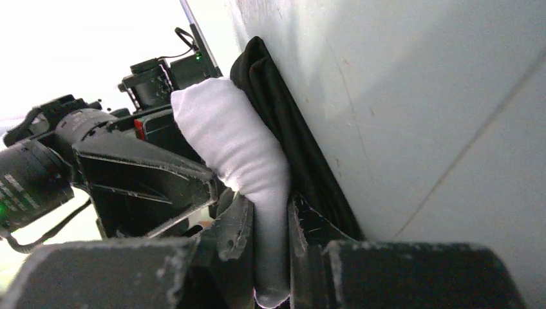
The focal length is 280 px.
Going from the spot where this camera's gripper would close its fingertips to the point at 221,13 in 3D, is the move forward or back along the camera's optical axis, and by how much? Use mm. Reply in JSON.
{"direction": "forward", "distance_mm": 56}

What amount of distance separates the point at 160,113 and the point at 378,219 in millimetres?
150

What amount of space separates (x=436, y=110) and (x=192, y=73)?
49.8cm

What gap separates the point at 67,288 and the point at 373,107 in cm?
6.1

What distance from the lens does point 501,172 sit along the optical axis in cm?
3.8

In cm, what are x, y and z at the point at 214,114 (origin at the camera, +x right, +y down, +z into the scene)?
(-2.6, -1.8, 11.9)

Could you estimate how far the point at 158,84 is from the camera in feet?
1.520

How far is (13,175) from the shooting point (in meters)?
0.188

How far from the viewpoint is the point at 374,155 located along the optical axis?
2.74 inches

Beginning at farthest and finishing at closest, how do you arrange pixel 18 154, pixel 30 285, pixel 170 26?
pixel 170 26 → pixel 18 154 → pixel 30 285

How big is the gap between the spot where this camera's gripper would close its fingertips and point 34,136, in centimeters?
22.0

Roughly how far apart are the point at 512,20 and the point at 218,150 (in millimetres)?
103

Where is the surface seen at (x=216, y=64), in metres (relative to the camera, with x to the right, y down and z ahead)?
(-0.102, -0.157, 0.477)

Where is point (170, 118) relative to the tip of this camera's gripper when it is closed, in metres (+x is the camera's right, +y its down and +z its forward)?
(-0.068, -0.041, 0.031)

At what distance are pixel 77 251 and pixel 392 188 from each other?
0.207ft

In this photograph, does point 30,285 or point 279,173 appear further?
point 279,173

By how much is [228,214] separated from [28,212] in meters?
0.194

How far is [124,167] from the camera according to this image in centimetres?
14.9

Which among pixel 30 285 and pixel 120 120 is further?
pixel 120 120

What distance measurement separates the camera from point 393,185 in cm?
6.7

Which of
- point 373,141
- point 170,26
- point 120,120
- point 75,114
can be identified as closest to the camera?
point 373,141

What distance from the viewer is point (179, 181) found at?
0.129 meters

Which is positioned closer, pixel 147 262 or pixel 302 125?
pixel 147 262

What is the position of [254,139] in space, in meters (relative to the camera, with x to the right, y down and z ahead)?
(-0.009, -0.007, 0.116)

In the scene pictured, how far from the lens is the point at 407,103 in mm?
50

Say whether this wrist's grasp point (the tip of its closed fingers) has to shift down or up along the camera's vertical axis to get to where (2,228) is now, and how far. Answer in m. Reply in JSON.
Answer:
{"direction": "down", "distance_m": 0.032}

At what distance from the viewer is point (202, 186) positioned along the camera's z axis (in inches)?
4.69
